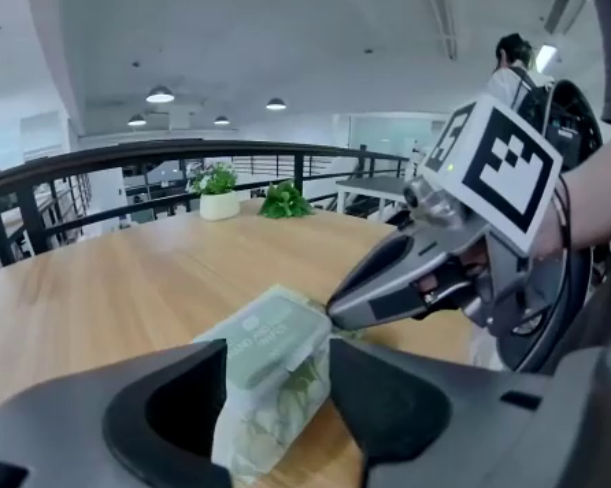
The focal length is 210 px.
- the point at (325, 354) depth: 14.0 centimetres
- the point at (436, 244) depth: 12.4 centimetres
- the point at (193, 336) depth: 21.0 centimetres
